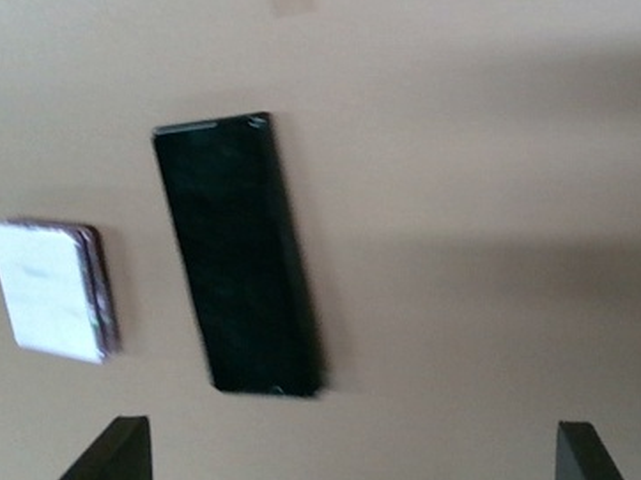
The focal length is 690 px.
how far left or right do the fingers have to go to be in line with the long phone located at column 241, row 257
left: 7.3 centimeters
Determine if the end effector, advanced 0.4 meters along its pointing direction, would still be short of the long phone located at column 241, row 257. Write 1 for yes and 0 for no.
0
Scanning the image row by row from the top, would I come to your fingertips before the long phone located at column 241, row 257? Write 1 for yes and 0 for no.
0
